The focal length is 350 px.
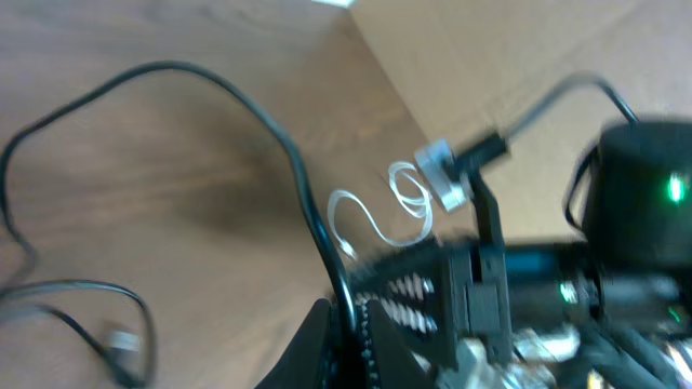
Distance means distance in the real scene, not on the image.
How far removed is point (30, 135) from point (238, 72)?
11.17 inches

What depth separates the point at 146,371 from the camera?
0.984ft

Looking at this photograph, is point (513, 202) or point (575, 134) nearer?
point (575, 134)

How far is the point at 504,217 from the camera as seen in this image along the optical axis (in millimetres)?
857

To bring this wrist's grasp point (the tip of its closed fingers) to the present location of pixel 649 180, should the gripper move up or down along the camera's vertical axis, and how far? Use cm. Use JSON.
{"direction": "up", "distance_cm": 4.0}

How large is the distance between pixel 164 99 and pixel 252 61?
18.8cm

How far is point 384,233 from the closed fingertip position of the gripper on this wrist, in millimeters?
524

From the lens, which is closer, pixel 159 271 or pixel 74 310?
pixel 74 310

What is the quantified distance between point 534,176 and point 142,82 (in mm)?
776

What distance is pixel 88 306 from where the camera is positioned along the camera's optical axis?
0.957ft

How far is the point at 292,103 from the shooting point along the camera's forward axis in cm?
59.6

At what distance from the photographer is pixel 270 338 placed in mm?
390

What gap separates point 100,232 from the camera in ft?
1.050

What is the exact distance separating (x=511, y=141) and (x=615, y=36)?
10.36 inches

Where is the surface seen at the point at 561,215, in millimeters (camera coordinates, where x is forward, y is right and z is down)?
(788, 481, 47)

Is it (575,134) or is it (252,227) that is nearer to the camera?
(252,227)

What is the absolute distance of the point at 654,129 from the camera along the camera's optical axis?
182 mm

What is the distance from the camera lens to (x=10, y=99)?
0.316 meters

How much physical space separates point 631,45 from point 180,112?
789 mm

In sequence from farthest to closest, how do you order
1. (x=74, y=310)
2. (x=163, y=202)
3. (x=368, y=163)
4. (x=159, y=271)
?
(x=368, y=163) → (x=163, y=202) → (x=159, y=271) → (x=74, y=310)

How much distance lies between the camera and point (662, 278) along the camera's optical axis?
0.634 feet

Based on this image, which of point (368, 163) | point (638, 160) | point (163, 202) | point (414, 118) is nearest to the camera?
point (638, 160)

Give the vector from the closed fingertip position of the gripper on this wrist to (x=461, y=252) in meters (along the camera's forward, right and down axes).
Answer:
(0.094, 0.061, -0.003)

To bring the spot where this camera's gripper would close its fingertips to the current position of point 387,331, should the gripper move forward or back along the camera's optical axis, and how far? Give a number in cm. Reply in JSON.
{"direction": "back", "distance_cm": 2.1}

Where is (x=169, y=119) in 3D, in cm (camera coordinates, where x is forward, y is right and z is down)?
(41.9, -21.5, -9.1)

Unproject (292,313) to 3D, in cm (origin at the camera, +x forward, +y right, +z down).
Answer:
(42.3, -6.8, 14.4)

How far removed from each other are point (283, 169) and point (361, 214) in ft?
0.519
